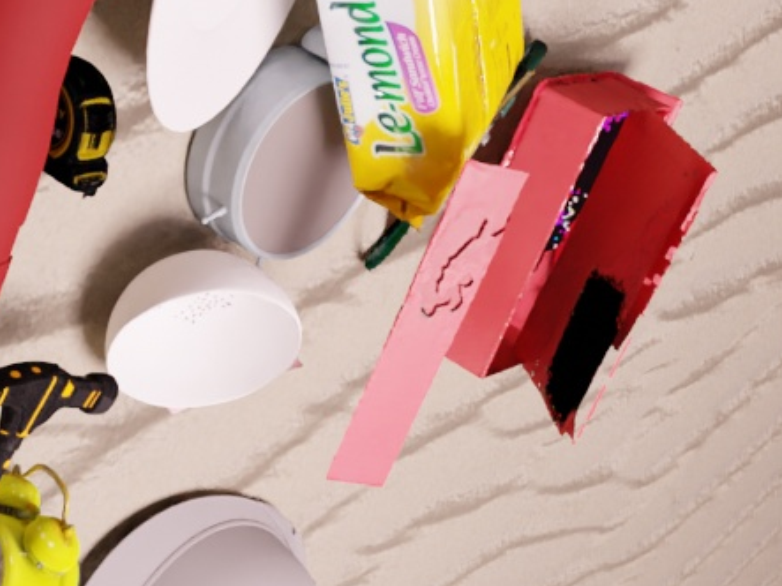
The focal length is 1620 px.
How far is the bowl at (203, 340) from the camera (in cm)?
94.0
